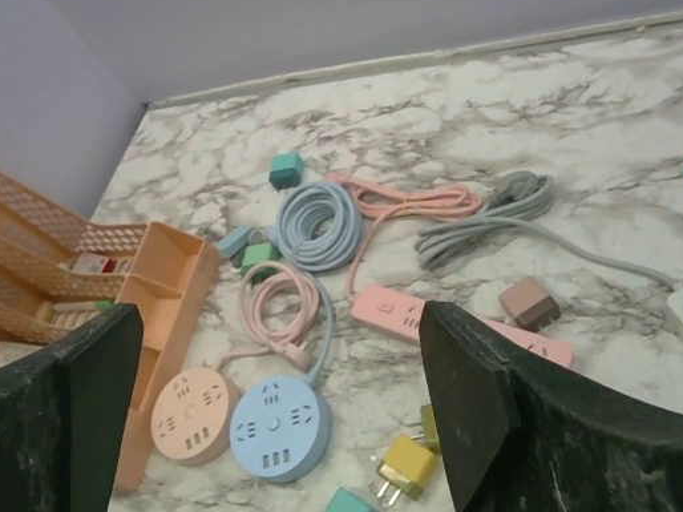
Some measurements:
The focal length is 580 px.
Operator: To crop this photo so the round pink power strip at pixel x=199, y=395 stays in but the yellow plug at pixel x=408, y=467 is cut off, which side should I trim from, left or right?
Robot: Right.
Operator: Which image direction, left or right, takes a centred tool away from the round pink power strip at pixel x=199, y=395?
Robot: Right.
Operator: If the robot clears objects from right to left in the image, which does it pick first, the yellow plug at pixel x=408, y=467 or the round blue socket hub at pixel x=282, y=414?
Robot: The yellow plug.
